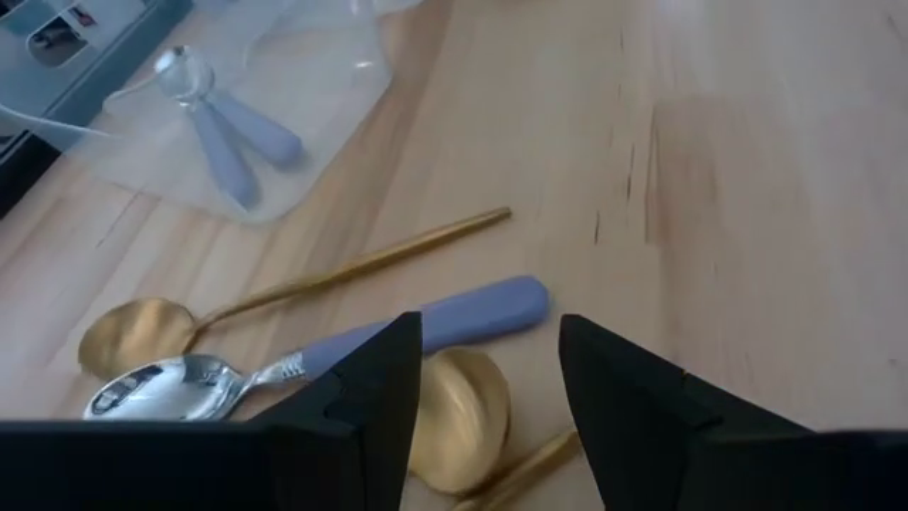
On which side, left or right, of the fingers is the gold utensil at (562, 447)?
For the gold utensil at (562, 447), it's right.
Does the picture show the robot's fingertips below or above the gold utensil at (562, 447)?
The robot's fingertips appear above the gold utensil at (562, 447) in the picture.
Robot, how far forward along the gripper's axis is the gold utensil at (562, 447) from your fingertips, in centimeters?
Estimated 0.8cm.
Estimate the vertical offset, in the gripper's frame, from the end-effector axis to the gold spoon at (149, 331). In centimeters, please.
Move 3.4cm down.
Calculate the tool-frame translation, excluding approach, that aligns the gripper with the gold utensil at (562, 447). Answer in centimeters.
The gripper should go 2.0cm right and 3.9cm down.
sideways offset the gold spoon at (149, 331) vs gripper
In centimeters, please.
Close to 13.3cm left.
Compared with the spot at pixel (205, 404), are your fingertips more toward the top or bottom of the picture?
The fingertips are nearer the top of the picture than the spot at pixel (205, 404).
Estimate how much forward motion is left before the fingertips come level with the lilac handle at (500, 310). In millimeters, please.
44mm forward.
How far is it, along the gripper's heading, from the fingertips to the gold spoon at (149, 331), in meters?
Estimated 0.064m.
